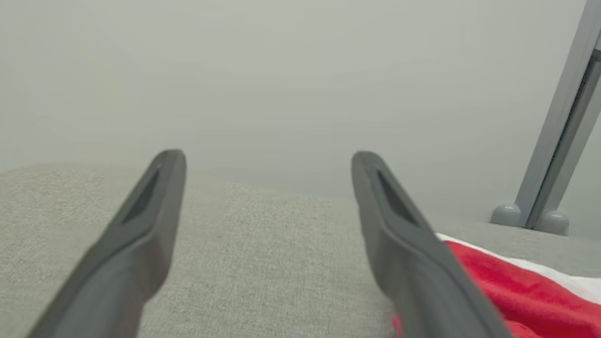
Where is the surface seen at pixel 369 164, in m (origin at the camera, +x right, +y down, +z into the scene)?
(0.015, -0.001, 0.098)

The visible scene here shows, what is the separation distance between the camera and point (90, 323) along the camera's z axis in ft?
0.210

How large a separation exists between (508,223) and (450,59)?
287 mm

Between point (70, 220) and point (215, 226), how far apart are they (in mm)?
119

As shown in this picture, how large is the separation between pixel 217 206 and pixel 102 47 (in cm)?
44.5

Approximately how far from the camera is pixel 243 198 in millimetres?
414

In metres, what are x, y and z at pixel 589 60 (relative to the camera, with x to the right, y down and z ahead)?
(0.400, -0.150, 0.607)

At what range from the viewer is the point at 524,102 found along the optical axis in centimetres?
63.4

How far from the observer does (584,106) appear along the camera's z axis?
24.81 inches

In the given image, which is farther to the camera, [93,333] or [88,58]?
[88,58]

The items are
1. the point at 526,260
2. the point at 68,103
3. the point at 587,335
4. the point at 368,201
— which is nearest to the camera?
the point at 368,201

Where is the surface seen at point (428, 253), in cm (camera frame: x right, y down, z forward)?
(2.2, 1.4, 7.8)

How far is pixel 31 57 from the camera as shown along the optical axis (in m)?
0.715

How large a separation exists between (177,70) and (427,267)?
0.671 meters

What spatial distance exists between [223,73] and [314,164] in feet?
0.687

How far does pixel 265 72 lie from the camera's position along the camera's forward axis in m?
0.667

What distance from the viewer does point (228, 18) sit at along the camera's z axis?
2.087 feet

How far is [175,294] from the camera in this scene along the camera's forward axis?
0.945ft

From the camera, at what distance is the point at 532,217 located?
0.726 metres

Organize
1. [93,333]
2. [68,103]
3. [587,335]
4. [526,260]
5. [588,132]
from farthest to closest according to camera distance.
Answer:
[68,103]
[588,132]
[526,260]
[587,335]
[93,333]

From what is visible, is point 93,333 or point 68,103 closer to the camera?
point 93,333

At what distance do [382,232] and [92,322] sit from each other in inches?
1.99

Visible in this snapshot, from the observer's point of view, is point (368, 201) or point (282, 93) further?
point (282, 93)
